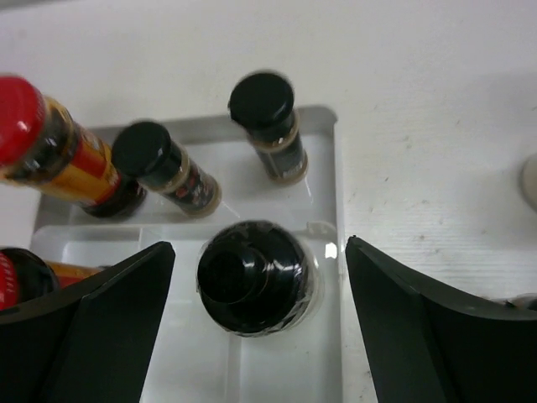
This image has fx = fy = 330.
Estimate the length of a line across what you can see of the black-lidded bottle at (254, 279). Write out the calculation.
Actual span ≈ 5.7 cm
Edge pixels: (214, 320), (296, 238)
Span in the image = √((296 − 214)² + (320 − 238)²) = 116 px
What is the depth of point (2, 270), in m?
0.165
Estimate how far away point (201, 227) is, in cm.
27.3
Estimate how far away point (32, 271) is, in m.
0.184
